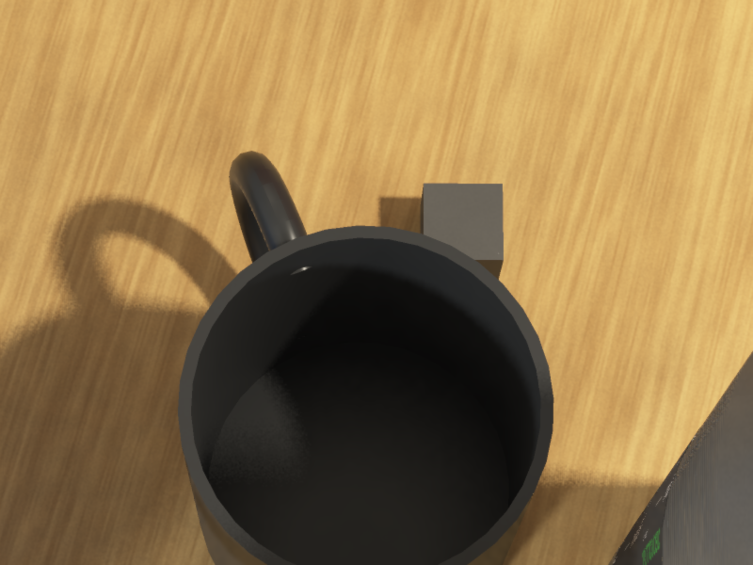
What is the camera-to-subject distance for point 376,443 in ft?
2.250

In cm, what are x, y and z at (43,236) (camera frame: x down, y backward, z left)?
(-1.2, -70.3, 9.1)

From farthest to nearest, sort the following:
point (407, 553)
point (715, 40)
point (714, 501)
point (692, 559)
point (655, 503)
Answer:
point (715, 40), point (407, 553), point (655, 503), point (692, 559), point (714, 501)

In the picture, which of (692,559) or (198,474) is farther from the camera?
(198,474)

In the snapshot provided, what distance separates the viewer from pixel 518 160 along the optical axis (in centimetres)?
71.2

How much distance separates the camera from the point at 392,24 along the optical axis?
72.2cm

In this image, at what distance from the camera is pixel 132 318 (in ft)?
2.288

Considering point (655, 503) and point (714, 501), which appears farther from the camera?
point (655, 503)

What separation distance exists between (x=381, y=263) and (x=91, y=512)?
120mm

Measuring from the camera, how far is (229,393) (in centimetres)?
66.7

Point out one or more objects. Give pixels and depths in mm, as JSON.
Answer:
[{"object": "mug", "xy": [360, 396], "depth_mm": 689}]

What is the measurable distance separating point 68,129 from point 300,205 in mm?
68

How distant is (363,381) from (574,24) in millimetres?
120

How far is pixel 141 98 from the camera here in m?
0.714

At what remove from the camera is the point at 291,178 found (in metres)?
0.709

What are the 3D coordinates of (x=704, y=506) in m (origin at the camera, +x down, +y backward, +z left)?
(0.041, -0.470, -0.060)

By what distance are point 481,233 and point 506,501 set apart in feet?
0.235

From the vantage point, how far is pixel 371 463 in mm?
684
